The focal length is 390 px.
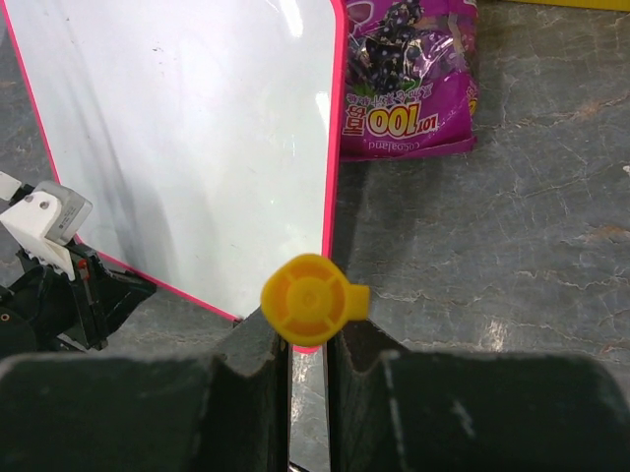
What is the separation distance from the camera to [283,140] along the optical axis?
248mm

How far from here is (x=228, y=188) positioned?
290mm

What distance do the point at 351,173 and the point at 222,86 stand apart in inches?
6.31

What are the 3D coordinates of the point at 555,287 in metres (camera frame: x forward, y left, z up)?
(0.301, -0.191, -0.040)

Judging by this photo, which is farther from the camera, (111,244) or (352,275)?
(111,244)

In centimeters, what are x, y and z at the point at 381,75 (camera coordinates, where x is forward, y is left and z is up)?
(31.6, -5.6, 13.3)

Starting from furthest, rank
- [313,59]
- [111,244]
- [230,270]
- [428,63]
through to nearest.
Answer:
[111,244], [230,270], [428,63], [313,59]

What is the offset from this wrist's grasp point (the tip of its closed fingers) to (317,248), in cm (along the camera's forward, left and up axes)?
(12.6, -0.5, 1.0)

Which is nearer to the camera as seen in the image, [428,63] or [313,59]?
[313,59]

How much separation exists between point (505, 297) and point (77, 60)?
0.41m

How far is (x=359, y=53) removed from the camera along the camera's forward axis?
0.32 metres

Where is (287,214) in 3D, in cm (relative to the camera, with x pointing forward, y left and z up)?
(27.6, 1.8, 1.6)

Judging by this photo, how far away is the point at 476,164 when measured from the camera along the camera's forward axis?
0.33 meters

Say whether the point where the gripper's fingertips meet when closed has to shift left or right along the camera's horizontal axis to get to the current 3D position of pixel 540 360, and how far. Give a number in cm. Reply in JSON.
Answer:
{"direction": "right", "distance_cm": 2.3}

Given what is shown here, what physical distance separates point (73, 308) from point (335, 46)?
1.000 ft

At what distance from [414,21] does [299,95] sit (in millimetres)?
136

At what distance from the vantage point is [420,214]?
0.35 m

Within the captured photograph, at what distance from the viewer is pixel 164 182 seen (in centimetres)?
32.3

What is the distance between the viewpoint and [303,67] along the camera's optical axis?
222mm

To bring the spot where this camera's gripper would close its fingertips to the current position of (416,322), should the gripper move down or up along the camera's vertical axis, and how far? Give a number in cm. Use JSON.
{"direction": "down", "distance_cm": 5.7}

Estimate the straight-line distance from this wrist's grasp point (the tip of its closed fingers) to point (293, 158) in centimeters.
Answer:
12.3

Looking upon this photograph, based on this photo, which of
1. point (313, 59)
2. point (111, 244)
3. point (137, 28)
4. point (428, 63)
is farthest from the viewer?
point (111, 244)

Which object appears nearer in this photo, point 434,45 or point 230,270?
point 434,45

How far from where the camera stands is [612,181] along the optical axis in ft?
0.97

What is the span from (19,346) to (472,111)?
0.40 meters

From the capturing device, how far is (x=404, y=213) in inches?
13.86

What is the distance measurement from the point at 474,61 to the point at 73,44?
32.6 centimetres
